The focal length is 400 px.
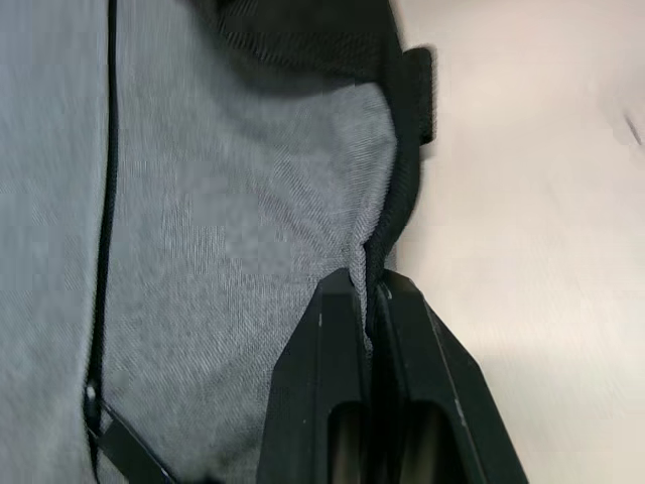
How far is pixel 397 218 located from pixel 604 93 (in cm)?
8.9

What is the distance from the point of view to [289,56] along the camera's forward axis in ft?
0.417

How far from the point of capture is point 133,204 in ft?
0.416

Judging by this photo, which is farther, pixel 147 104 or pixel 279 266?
pixel 147 104

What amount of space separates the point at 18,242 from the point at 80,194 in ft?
0.086

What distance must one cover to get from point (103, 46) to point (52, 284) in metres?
0.097

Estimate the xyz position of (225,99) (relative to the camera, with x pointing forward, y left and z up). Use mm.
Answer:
(135, 33, 48)

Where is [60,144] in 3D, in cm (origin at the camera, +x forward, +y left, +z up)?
(14.8, 9.8, 3.6)

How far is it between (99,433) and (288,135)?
96 mm

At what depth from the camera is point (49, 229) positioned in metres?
0.135

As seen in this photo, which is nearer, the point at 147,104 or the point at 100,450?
the point at 100,450

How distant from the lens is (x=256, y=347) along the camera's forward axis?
93 millimetres

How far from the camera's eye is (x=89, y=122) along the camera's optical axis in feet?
0.484

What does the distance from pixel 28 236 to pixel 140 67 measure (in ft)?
0.241

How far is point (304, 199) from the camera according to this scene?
0.368ft

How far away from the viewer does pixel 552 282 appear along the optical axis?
0.367 feet

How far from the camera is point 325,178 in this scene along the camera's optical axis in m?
0.113

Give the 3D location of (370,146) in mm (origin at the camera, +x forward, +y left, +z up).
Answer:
(108, -13, 25)

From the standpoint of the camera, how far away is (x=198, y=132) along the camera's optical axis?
133mm

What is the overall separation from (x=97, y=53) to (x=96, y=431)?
13.9cm
